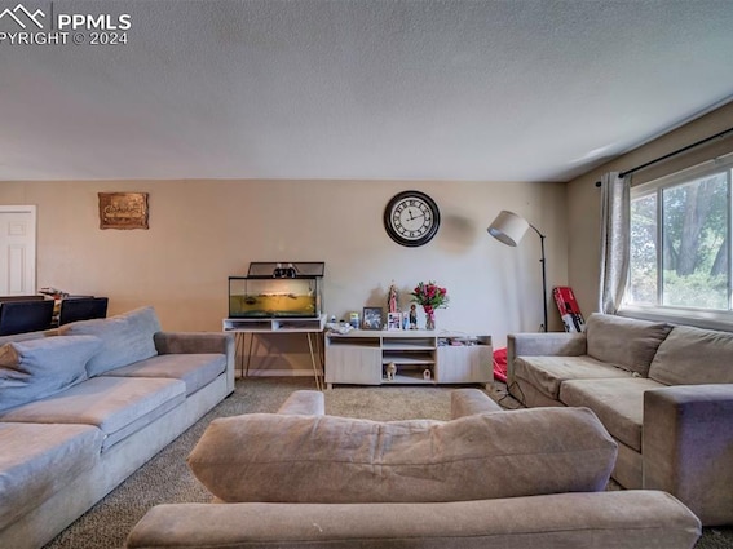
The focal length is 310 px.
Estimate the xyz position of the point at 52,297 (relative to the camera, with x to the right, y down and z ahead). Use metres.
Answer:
(-3.44, 0.26, 3.63)

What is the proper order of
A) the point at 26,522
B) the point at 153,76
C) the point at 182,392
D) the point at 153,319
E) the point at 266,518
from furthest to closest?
the point at 153,319, the point at 182,392, the point at 153,76, the point at 26,522, the point at 266,518

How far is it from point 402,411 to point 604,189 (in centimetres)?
279

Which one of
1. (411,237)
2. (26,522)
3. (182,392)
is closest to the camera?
(26,522)

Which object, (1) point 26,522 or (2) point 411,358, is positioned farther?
(2) point 411,358

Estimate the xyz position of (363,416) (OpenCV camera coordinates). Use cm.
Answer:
(-1, 115, 251)

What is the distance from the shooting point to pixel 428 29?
1.44 metres

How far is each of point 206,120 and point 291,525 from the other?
2583mm

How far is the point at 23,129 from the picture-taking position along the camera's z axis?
2.51 meters

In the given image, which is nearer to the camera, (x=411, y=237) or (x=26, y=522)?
(x=26, y=522)

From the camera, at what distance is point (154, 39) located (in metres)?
1.57

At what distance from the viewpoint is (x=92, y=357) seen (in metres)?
2.20

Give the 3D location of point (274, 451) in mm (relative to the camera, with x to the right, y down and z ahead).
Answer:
(-194, 381, 680)

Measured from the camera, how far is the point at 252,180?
146 inches

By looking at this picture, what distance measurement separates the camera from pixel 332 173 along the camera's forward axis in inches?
137

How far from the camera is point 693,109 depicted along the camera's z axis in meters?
2.01

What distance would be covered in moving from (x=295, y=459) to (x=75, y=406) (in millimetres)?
1778

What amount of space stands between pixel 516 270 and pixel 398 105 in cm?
247

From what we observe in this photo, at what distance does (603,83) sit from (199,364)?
340 cm

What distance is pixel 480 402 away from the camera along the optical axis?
128cm

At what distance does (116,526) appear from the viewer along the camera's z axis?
1495mm

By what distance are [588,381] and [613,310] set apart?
3.95 ft

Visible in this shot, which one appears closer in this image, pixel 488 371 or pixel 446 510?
pixel 446 510
